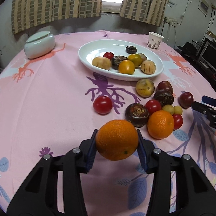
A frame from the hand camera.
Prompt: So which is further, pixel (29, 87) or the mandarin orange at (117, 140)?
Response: Pixel (29, 87)

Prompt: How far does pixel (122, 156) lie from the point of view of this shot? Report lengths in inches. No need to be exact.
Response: 4 in

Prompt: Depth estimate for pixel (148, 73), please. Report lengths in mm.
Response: 237 mm

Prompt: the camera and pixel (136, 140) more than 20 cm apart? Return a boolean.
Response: False

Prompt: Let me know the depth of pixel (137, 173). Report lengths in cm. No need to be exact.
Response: 12 cm

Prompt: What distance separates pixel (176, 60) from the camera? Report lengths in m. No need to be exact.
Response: 0.35 m

